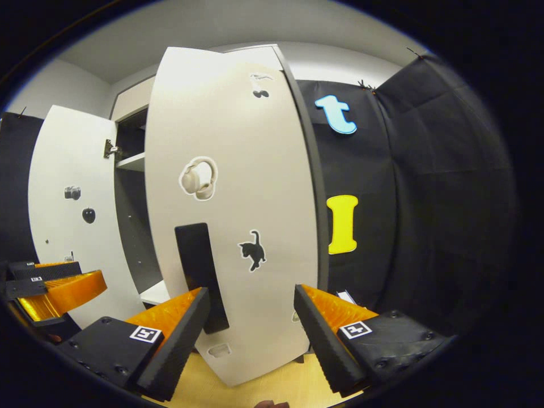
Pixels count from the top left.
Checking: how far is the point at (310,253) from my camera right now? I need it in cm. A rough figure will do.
approx. 32 centimeters

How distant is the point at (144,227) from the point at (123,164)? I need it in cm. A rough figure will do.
approx. 24 centimeters

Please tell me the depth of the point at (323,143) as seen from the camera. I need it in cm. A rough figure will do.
approx. 87 centimeters

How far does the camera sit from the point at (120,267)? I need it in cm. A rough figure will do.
approx. 32 centimeters

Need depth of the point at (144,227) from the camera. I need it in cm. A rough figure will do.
approx. 47 centimeters

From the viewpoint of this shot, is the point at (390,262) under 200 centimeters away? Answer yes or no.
yes

